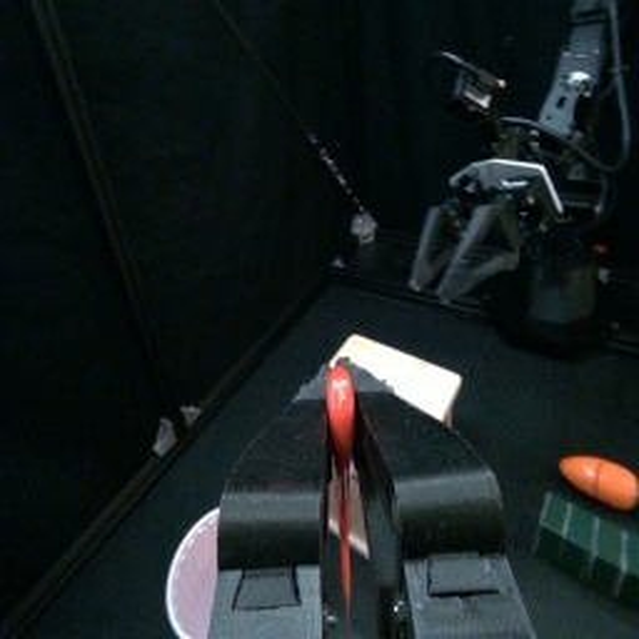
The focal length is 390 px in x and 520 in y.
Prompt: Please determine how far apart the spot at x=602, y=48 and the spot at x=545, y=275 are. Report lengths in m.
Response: approx 0.228 metres

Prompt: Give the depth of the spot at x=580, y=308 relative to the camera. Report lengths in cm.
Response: 58.9 centimetres, roughly.

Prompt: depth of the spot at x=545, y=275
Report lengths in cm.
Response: Depth: 58.7 centimetres.

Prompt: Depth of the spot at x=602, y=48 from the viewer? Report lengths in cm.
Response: The camera is 47.5 centimetres from the spot at x=602, y=48.

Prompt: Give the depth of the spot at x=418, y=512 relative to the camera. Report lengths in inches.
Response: It's roughly 2.8 inches from the lens.

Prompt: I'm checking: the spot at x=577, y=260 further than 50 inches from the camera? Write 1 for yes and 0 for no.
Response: 0

